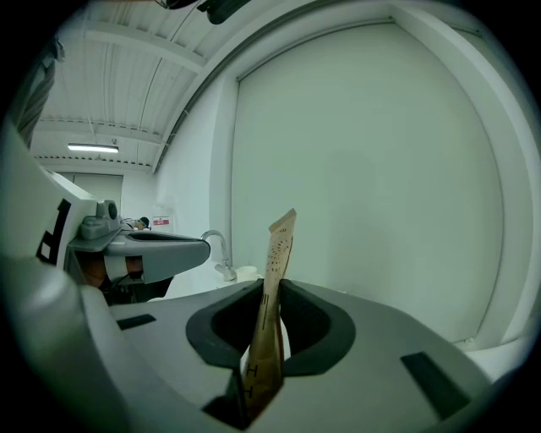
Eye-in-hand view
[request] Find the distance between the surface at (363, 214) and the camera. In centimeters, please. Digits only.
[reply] 42.9
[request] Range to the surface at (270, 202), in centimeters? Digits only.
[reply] 68.4
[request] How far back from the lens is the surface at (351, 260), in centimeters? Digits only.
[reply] 44.9
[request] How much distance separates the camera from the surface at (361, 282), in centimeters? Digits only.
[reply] 41.8
